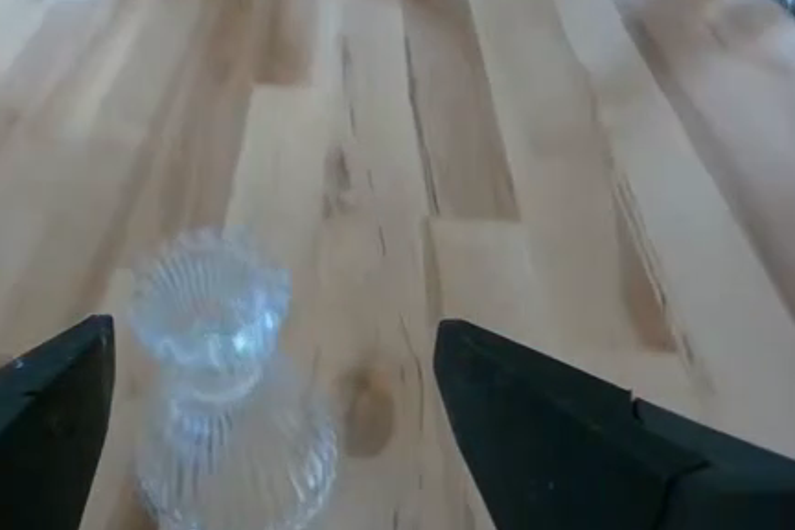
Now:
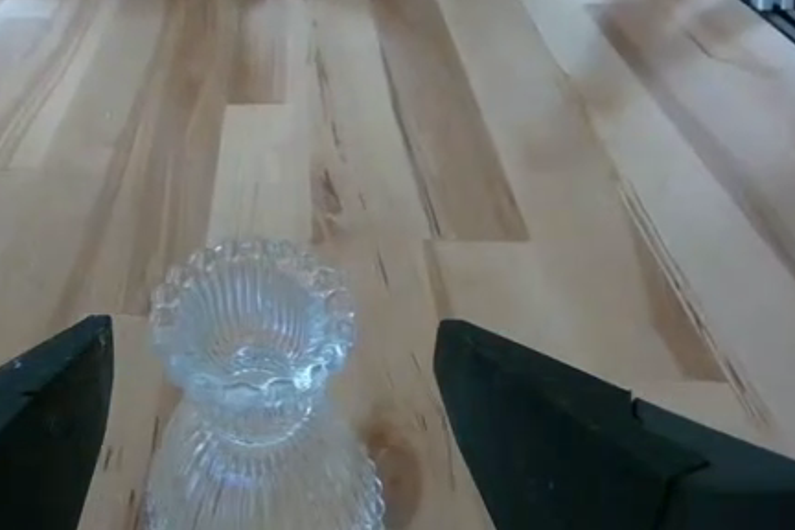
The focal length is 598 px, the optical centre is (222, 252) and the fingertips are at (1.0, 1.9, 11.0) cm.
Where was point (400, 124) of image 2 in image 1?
[414, 108]
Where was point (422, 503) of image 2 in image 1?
[393, 437]
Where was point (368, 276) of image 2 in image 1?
[369, 249]
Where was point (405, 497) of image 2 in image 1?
[379, 432]
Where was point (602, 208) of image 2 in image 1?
[594, 193]
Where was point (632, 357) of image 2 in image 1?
[597, 331]
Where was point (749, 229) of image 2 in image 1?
[729, 216]
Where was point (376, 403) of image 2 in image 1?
[364, 355]
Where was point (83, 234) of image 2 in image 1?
[119, 200]
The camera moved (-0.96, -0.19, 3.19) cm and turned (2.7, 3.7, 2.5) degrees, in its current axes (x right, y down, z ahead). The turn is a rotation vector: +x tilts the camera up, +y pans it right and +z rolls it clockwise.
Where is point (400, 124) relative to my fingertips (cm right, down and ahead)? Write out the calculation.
In image 1: (414, 108)
Lens distortion: small
Corrected for the turn = (414, 108) rotated by (-2.7, -3.7, -2.5) degrees = (365, 133)
Parallax in x = 365 − 400 = -35 px
Pixels from centre = 365 − 222 = 143 px
Depth = (focal length × move right − pixels from centre × move ahead) ÷ parallax = (598 × (-0.96) − 143 × 3.19) ÷ (-35) = (-574.08 − 456.17) ÷ (-35) = -1030.25 ÷ (-35) = 29.4 cm
Right of the camera = (x − centre x) × depth ÷ focal length = (400 − 222) × 29.4 ÷ 598 = 8.8 cm
Down from the camera = (y − centre y) × depth ÷ focal length = (124 − 252) × 29.4 ÷ 598 = -6.3 cm
Offset = (right, down, depth) − fingertips = (8.8, -6.3, 29.4) − (1.0, 1.9, 11.0) = (7.8, -8.2, 18.4) cm
Is that point where the fingertips would close? no
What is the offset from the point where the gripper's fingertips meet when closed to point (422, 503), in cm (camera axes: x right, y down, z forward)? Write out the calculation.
In image 1: (393, 437)
Lens distortion: small
Corrected for the turn = (393, 437) rotated by (-2.7, -3.7, -2.5) degrees = (363, 458)
Parallax in x = 363 − 422 = -59 px
Pixels from centre = 363 − 222 = 141 px
Depth = (focal length × move right − pixels from centre × move ahead) ÷ parallax = (598 × (-0.96) − 141 × 3.19) ÷ (-59) = (-574.08 − 449.79) ÷ (-59) = -1023.87 ÷ (-59) = 17.4 cm
Right of the camera = (x − centre x) × depth ÷ focal length = (422 − 222) × 17.4 ÷ 598 = 5.8 cm
Down from the camera = (y − centre y) × depth ÷ focal length = (503 − 252) × 17.4 ÷ 598 = 7.3 cm
Offset = (right, down, depth) − fingertips = (5.8, 7.3, 17.4) − (1.0, 1.9, 11.0) = (4.8, 5.4, 6.4) cm
Is that point where the fingertips would close? no
